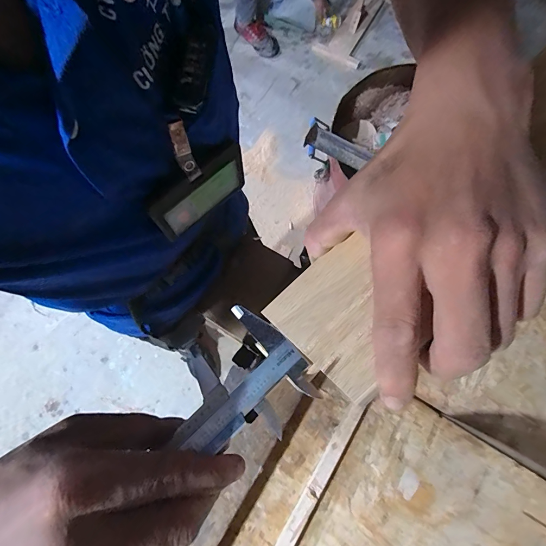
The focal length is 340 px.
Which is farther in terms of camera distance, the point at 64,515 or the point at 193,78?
the point at 193,78

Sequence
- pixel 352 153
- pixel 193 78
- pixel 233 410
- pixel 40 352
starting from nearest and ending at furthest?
pixel 233 410 < pixel 193 78 < pixel 352 153 < pixel 40 352

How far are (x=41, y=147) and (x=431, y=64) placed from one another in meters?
0.205

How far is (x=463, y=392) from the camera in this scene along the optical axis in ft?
1.808

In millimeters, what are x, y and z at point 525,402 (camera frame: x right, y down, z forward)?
(405, 207, 546)

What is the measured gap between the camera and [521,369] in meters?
0.561

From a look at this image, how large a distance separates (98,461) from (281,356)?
95 mm

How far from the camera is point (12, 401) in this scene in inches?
48.92

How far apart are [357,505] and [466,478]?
0.561 ft

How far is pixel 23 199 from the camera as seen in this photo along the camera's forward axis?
20.3 centimetres

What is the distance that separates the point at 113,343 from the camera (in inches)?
50.04

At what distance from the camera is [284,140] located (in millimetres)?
1551

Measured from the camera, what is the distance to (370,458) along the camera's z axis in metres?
0.523

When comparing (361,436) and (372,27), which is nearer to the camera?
(361,436)

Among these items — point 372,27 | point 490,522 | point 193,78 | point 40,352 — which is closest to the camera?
point 193,78

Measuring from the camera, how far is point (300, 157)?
4.960 ft

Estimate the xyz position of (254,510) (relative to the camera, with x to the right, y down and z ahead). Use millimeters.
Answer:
(-28, 351, 503)

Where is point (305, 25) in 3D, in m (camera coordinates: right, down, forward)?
(0.171, -1.306, 1.801)

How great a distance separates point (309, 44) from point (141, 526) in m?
2.049

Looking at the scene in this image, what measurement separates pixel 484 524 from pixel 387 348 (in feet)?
1.802

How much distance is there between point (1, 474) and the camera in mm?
147

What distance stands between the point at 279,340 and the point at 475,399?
1.686ft

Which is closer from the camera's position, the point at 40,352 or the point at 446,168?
the point at 446,168
